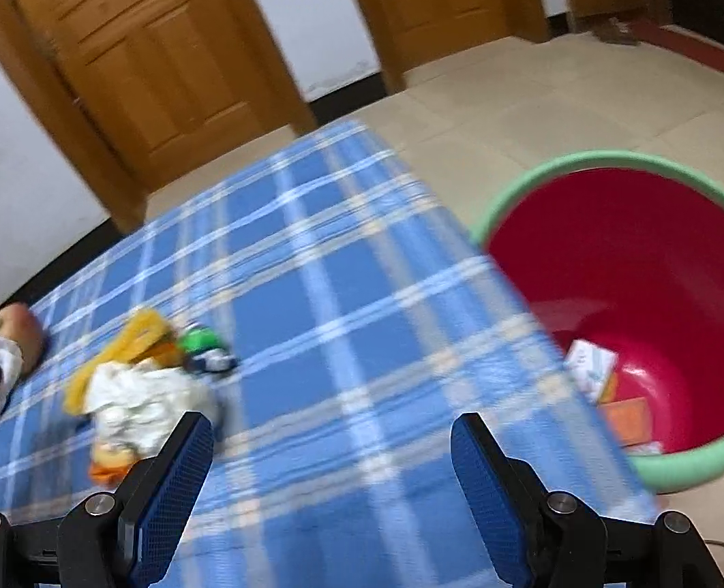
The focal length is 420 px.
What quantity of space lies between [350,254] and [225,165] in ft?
5.612

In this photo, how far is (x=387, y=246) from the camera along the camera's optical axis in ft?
0.861

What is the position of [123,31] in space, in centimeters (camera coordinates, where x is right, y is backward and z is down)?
(-98.3, -131.8, -113.5)

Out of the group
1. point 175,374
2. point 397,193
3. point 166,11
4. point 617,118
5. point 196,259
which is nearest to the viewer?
point 175,374

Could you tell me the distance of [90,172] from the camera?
1440mm

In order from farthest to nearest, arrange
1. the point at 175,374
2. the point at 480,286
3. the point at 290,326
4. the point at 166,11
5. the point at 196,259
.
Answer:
1. the point at 166,11
2. the point at 196,259
3. the point at 290,326
4. the point at 480,286
5. the point at 175,374

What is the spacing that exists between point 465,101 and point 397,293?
1518mm

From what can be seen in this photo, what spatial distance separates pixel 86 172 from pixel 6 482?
1.611m

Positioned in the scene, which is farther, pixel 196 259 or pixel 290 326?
pixel 196 259

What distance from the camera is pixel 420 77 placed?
1.765 meters

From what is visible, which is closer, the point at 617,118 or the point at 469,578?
the point at 469,578

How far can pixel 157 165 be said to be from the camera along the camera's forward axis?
70.58 inches

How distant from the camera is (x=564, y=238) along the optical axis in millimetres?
319

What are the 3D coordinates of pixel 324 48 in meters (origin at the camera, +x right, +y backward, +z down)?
(-0.139, -1.496, -0.995)

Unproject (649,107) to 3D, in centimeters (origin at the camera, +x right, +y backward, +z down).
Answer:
(106.4, -117.1, -69.0)

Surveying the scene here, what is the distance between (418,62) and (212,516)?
2.139 m

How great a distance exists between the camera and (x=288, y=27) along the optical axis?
138.6 cm

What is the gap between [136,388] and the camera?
17.6 cm

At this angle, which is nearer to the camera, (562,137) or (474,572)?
(474,572)

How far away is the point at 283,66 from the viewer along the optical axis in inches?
58.50

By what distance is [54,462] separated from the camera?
0.752ft

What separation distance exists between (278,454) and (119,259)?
305 millimetres

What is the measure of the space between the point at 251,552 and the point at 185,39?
1.886m
